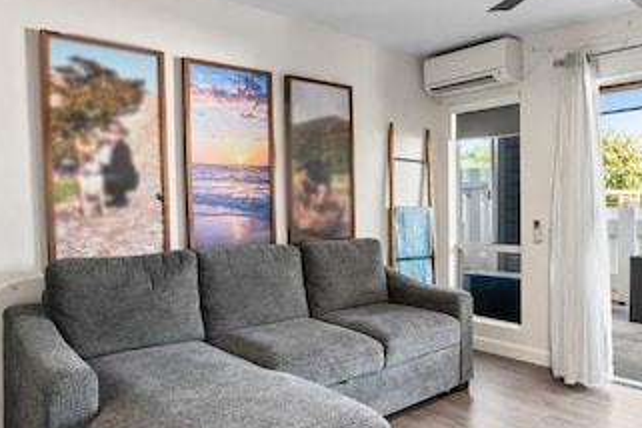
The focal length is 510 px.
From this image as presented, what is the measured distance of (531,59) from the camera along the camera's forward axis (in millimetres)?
3609

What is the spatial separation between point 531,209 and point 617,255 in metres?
3.13

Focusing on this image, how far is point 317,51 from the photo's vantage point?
3.65m

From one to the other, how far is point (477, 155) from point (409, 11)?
1.48 metres

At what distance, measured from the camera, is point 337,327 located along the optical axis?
2939 millimetres

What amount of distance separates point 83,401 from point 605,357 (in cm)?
295

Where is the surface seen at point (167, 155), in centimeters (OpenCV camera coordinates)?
(-83, -34, 305)

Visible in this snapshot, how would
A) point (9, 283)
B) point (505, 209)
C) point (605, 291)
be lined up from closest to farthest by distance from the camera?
point (9, 283) → point (605, 291) → point (505, 209)

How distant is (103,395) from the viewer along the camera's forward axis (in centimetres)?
216

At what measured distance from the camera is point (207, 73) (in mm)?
3183

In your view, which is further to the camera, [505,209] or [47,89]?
[505,209]

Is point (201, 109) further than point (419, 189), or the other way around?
point (419, 189)

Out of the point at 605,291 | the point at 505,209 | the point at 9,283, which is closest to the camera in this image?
the point at 9,283

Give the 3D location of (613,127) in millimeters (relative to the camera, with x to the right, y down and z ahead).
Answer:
(3652, -1083, 5780)

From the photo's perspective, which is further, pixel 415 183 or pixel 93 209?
pixel 415 183

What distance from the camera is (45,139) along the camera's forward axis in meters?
2.72

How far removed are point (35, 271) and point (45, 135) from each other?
661 mm

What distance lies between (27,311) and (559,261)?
3.07 m

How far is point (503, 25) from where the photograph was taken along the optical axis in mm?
3415

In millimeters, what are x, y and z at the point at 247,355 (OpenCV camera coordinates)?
(-331, 693, 2619)

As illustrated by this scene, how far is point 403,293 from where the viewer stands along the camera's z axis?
3.47 meters

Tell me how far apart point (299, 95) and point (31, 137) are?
61.0 inches

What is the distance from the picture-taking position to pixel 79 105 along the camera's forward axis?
2811mm
